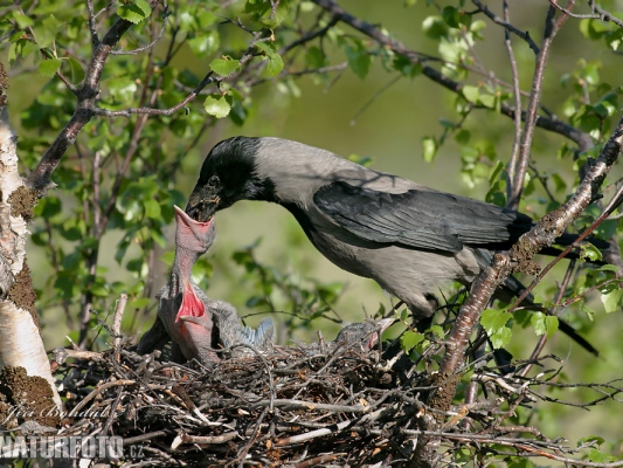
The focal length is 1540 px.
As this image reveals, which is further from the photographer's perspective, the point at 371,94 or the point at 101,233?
the point at 371,94

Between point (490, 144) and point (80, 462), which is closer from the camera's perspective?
point (80, 462)

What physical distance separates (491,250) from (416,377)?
255 cm

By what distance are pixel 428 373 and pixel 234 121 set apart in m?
4.03

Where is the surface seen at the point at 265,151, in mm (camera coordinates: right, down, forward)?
(-280, -505, 9436)

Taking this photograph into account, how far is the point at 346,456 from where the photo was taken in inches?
263

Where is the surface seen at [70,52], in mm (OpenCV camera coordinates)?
(-1493, -1127, 9530)

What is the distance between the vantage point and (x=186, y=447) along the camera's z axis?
6516 mm

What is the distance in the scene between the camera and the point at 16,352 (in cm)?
616

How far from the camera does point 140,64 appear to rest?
1023 cm

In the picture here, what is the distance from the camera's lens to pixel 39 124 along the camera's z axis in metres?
10.5

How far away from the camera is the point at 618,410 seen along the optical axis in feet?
44.1

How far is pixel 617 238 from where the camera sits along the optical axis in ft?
34.5

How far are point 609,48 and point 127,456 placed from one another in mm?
4619

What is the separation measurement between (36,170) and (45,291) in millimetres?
4895

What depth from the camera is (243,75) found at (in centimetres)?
1101

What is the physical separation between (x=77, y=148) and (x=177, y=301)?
247cm

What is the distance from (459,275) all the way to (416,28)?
63.4 feet

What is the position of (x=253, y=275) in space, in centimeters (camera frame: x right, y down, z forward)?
(-42, 30, 1115)

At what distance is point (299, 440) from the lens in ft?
20.8

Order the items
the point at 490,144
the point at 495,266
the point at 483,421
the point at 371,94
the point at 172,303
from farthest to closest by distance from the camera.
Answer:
the point at 371,94
the point at 490,144
the point at 172,303
the point at 483,421
the point at 495,266

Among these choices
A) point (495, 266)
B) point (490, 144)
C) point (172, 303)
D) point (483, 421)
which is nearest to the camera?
point (495, 266)

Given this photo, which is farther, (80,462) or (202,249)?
(202,249)
